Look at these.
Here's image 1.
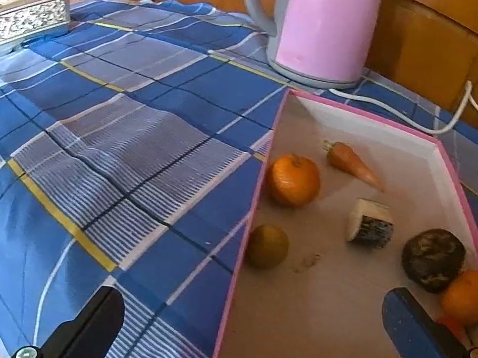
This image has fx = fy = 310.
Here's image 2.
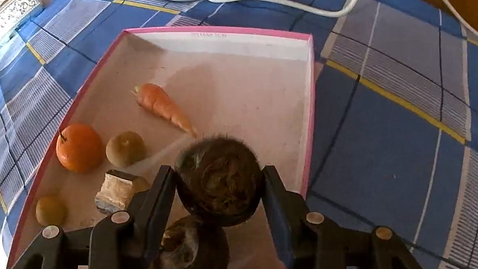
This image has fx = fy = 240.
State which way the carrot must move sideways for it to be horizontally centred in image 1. left
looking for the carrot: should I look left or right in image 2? left
